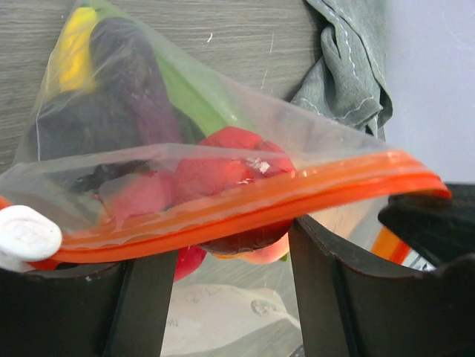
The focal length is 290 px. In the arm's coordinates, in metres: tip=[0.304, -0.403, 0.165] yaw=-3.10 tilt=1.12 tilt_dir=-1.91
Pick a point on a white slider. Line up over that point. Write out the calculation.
White slider: pixel (30, 238)
Where the gripper would land: (138, 210)
Gap right in the picture: about -0.086 m
Gap up in the picture: about -0.005 m
Picture right, in the arm's axes = (cos(yaw), sin(yaw)) = (cos(-3.10), sin(-3.10)) = (-0.999, -0.042)
Picture up, in the arm's axes = (-sin(yaw), cos(yaw)) = (0.042, -0.999)
Move = gap right * picture right + gap up * picture up = -0.086 * (-0.999, -0.042) + (-0.005) * (0.042, -0.999) = (0.086, 0.009) m
New position = tip + move = (0.304, -0.403) + (0.086, 0.009) = (0.390, -0.394) m
Length of the move = sqrt(0.086^2 + 0.009^2) = 0.086 m
Already lined up (within 0.02 m)? 0.086 >= 0.02, so no
